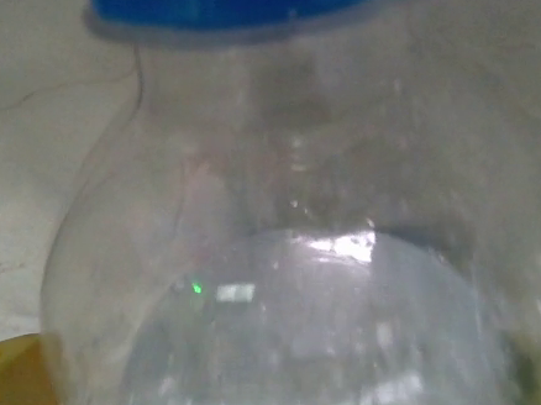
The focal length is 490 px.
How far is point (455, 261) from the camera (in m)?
0.084
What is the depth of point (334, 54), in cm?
7.1
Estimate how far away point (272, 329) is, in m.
0.078
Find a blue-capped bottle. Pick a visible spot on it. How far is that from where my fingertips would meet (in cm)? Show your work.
Where the fingertips would meet: pixel (272, 358), depth ≈ 9.3 cm
Blue-capped bottle: pixel (299, 273), depth ≈ 8.1 cm
Forward = object depth − fingertip depth = 8.1 − 9.3 = -1.2 cm
Right of the fingertips ≈ 0.4 cm
Down from the fingertips ≈ -1.9 cm
Straight-line distance = √(forward² + right² + down²) = √((-1.2)² + 0.4² + (-1.9)²) = 2.3 cm
